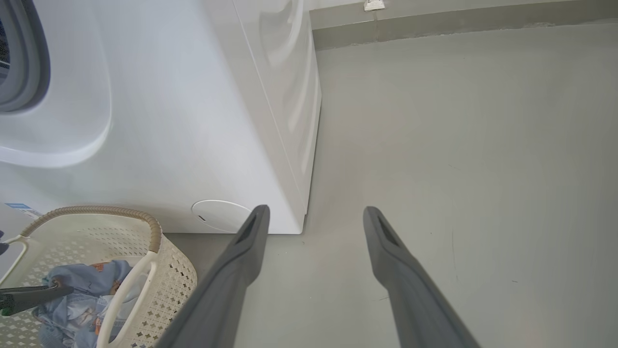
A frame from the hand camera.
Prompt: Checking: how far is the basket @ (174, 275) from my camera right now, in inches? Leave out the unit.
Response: 12.5

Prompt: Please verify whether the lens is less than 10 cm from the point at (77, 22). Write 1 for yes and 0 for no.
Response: 0

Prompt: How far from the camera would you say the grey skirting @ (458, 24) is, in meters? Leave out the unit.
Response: 0.702

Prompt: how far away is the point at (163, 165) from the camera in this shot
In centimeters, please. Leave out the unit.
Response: 27.3

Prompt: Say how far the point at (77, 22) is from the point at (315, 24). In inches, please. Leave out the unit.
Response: 29.6

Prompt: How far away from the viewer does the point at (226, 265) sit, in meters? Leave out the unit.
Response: 0.068

